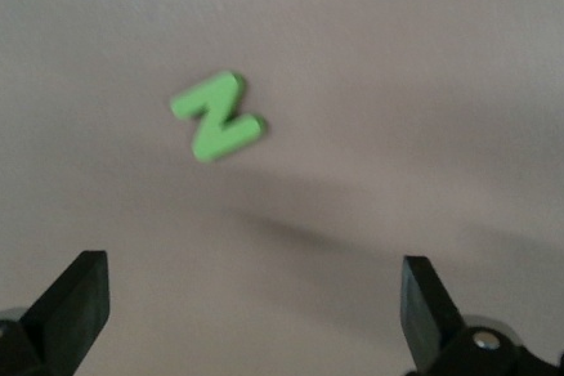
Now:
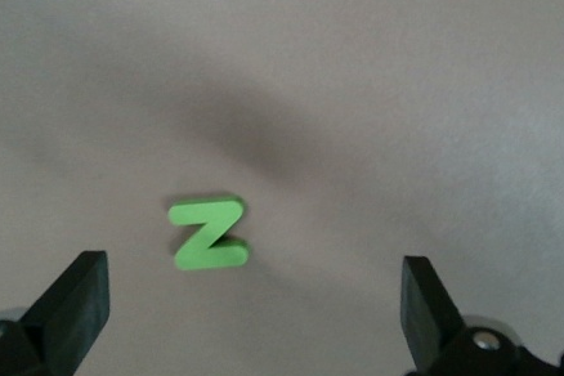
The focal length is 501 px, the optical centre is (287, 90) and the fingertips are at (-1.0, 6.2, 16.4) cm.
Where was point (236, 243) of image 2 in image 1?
[247, 117]
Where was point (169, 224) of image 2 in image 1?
[174, 119]
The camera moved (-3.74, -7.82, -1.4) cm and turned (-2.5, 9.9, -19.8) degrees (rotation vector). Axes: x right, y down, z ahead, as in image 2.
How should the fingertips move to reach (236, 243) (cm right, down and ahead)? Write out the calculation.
In image 1: (247, 117)
Lens distortion: small
Without the rotation = (247, 117) rotated by (2.5, -9.9, 19.8) degrees = (156, 65)
Disparity in y = 65 − 243 = -178 px
Pixels from centre = 65 − 90 = -25 px
Depth = (focal length × move down − pixels from centre × move ahead) ÷ disparity = (501 × (-7.82) − (-25) × (-1.4)) ÷ (-178) = (-3917.82 − 35) ÷ (-178) = -3952.82 ÷ (-178) = 22.2 cm
Right of the camera = (x − centre x) × depth ÷ focal length = (236 − 287) × 22.2 ÷ 501 = -2.3 cm
Down from the camera = (y − centre y) × depth ÷ focal length = (243 − 90) × 22.2 ÷ 501 = 6.8 cm
Offset = (right, down, depth) − fingertips = (-2.3, 6.8, 22.2) − (-1.0, 6.2, 16.4) = (-1.3, 0.6, 5.8) cm
Between the fingers? no
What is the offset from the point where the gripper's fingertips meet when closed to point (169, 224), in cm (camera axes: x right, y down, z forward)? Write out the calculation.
In image 1: (174, 119)
Lens distortion: small
Without the rotation = (174, 119) rotated by (2.5, -9.9, 19.8) degrees = (81, 41)
Disparity in y = 41 − 224 = -183 px
Pixels from centre = 41 − 90 = -49 px
Depth = (focal length × move down − pixels from centre × move ahead) ÷ disparity = (501 × (-7.82) − (-49) × (-1.4)) ÷ (-183) = (-3917.82 − 68.6) ÷ (-183) = -3986.42 ÷ (-183) = 21.8 cm
Right of the camera = (x − centre x) × depth ÷ focal length = (169 − 287) × 21.8 ÷ 501 = -5.1 cm
Down from the camera = (y − centre y) × depth ÷ focal length = (224 − 90) × 21.8 ÷ 501 = 5.8 cm
Offset = (right, down, depth) − fingertips = (-5.1, 5.8, 21.8) − (-1.0, 6.2, 16.4) = (-4.1, -0.4, 5.4) cm
Between the fingers? no
